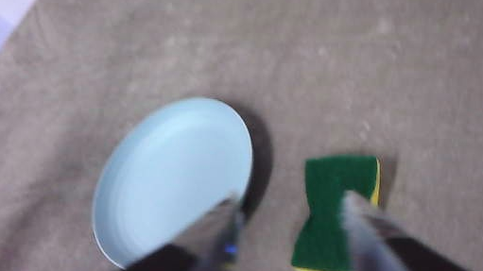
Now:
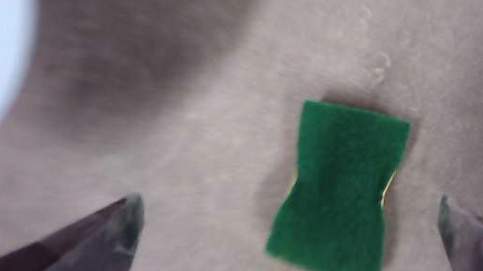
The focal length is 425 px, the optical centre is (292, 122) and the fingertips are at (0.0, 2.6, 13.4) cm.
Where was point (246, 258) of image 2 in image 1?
out of view
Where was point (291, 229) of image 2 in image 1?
[306, 247]
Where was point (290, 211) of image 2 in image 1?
[305, 235]
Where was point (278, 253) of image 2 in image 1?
[299, 265]
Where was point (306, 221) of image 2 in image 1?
[316, 238]
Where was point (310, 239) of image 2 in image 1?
[319, 249]
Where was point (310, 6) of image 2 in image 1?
[312, 106]
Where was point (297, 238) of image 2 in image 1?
[310, 251]
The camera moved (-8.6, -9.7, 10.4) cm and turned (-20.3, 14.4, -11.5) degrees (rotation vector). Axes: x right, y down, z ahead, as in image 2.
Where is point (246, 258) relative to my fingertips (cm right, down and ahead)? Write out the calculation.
In image 1: out of view, so can't triangulate
Estimated depth ≈ 28.1 cm
Right of the camera = (x - centre x) × depth / focal length = (246 - 292) × 28.1 / 425 = -3.0 cm
Down from the camera = (y - centre y) × depth / focal length = (258 - 122) × 28.1 / 425 = 9.0 cm
From the fingertips = (right, down, depth) - fingertips = (-3.0, 9.0, 28.1) - (0.0, 2.6, 13.4) = (-3.0, 6.4, 14.7) cm
Is that point where the fingertips would close? no
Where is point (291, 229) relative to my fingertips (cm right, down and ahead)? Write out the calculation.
In image 1: (306, 247)
Lens distortion: small
Without the rotation = (306, 247) rotated by (20.3, -14.4, 11.5) degrees = (189, 84)
Shift in y = 84 - 229 = -145 px
Pixels from centre = 84 - 122 = -38 px
Depth = (focal length × move down - pixels from centre × move ahead) / shift = (425 × (-9.7) - (-38) × 10.4) / (-145) = (-4122.5 - (-395.2)) / (-145) = -3727.3 / (-145) = 25.7 cm
Right of the camera = (x - centre x) × depth / focal length = (291 - 292) × 25.7 / 425 = -0.1 cm
Down from the camera = (y - centre y) × depth / focal length = (229 - 122) × 25.7 / 425 = 6.5 cm
From the fingertips = (right, down, depth) - fingertips = (-0.1, 6.5, 25.7) - (0.0, 2.6, 13.4) = (-0.1, 3.9, 12.3) cm
Is that point where the fingertips would close? no
